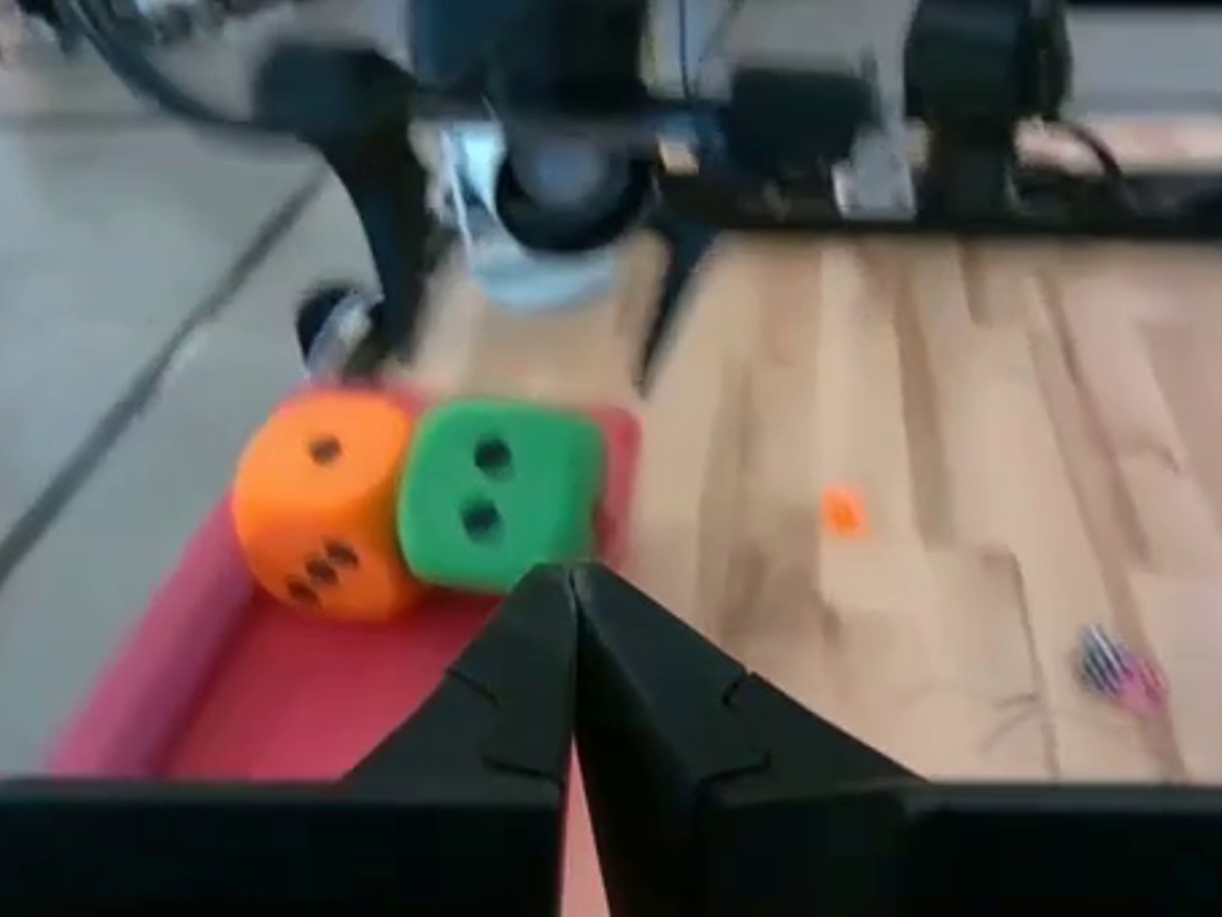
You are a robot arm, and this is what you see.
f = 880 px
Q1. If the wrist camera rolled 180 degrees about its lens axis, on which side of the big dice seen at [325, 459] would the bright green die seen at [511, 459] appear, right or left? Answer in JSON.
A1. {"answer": "left"}

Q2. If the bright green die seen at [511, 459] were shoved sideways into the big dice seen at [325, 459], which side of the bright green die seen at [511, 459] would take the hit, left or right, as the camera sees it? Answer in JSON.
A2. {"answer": "left"}

